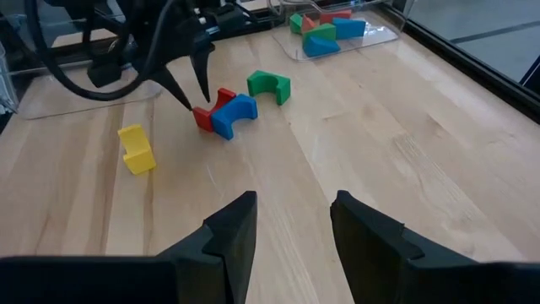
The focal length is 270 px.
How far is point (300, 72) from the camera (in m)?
0.47
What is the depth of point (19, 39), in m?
0.49
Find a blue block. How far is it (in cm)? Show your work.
Pixel: (240, 108)
Edges: (215, 132), (254, 99)
Size in the image = sqrt((254 - 215)^2 + (132 - 99)^2) = 51 px
Actual size ≈ 6.9 cm
Distance from the camera = focal length * actual size / size in the image = 270 * 6.9 / 51 = 36.5 cm
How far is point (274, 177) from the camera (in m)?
0.32
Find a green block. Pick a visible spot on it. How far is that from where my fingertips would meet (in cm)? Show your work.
Where the fingertips would meet: pixel (298, 199), depth ≈ 10.9 cm
Green block: pixel (265, 81), depth ≈ 42.0 cm
Forward = object depth - fingertip depth = 42.0 - 10.9 = 31.1 cm
Right of the fingertips ≈ -2.1 cm
Down from the fingertips ≈ -12.8 cm
Distance = sqrt(forward^2 + right^2 + down^2) = sqrt(31.1^2 + (-2.1)^2 + (-12.8)^2) = 33.7 cm
